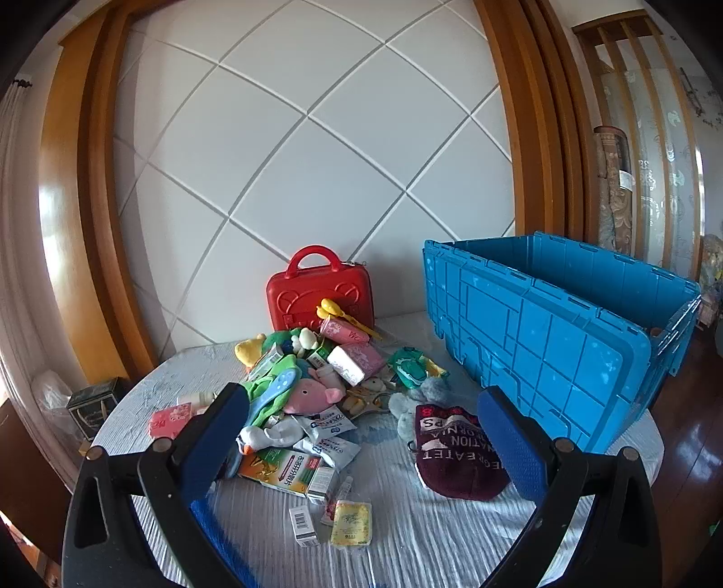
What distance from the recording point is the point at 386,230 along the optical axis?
904mm

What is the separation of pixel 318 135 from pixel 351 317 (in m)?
0.584

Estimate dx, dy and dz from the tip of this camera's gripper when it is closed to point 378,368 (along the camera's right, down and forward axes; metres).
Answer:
(0.042, 0.105, 0.486)

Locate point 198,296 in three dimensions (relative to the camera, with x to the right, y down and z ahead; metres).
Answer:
(-0.574, -0.033, 0.863)

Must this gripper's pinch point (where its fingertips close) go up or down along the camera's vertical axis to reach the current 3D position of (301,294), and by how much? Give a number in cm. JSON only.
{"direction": "up", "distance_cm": 6.6}

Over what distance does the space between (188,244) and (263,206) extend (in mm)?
298

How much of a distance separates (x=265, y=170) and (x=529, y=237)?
842 millimetres

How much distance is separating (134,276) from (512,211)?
1491mm

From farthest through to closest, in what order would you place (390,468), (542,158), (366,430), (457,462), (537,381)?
1. (542,158)
2. (366,430)
3. (390,468)
4. (457,462)
5. (537,381)

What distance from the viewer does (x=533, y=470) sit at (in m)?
0.060

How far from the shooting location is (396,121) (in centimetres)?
77.4

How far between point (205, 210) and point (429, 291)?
2.430 ft

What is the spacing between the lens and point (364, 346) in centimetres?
64.9

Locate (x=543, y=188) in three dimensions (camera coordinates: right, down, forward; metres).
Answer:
(0.696, -0.447, 0.816)

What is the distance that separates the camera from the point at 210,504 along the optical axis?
1.112 feet

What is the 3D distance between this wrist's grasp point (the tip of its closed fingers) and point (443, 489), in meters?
0.326

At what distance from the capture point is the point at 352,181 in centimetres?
82.8

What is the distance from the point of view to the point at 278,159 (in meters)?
0.762

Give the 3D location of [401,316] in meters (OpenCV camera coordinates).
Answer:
(0.145, 0.037, 0.987)

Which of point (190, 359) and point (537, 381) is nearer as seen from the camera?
point (537, 381)

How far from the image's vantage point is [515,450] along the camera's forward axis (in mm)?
73

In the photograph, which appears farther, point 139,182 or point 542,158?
point 542,158

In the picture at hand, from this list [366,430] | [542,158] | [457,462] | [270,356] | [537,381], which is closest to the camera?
[537,381]

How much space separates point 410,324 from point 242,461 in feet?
2.186

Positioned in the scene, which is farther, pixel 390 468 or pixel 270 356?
pixel 270 356

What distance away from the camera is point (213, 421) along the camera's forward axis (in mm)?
79

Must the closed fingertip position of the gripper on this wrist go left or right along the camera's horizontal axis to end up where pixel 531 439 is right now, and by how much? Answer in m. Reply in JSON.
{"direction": "right", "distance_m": 0.055}
